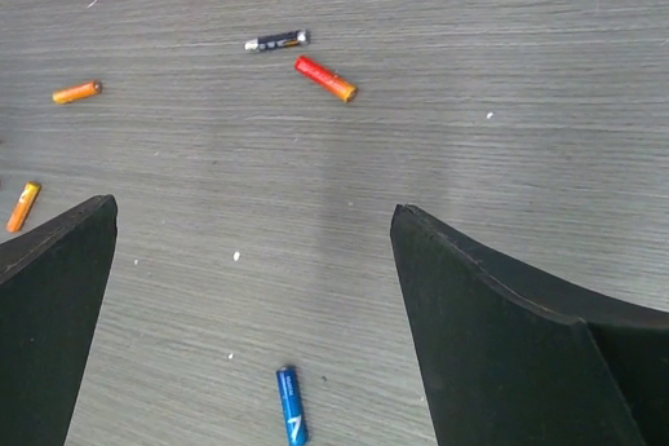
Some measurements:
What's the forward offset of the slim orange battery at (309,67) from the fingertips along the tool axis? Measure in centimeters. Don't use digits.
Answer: Sixteen centimetres.
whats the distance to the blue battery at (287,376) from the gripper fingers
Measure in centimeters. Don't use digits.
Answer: Eighteen centimetres.
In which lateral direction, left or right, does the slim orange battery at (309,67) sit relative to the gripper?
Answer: Right.
